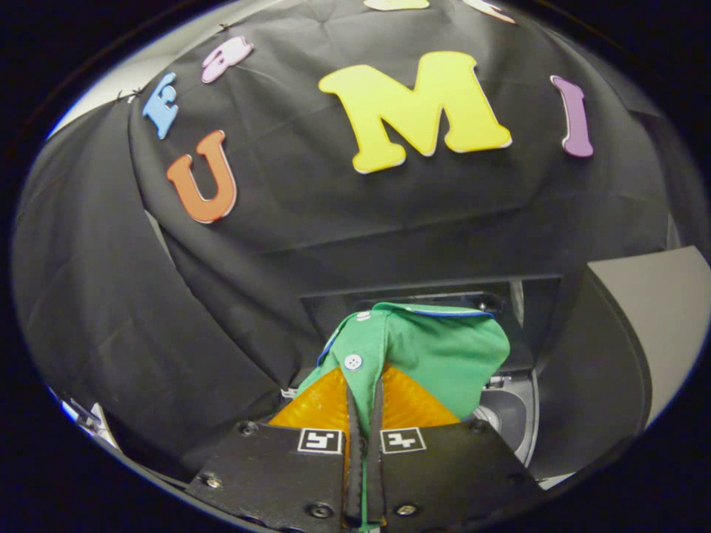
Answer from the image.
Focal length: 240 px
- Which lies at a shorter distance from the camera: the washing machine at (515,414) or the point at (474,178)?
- I'd say the washing machine at (515,414).
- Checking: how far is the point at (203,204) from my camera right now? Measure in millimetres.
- I'd say 614 mm.
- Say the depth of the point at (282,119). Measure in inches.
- It's roughly 17.6 in from the lens.
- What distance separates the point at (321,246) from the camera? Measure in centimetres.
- Approximately 63.1 cm.
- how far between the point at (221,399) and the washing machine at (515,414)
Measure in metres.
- It comes to 1.162 m.
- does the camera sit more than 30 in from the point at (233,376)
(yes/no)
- Yes
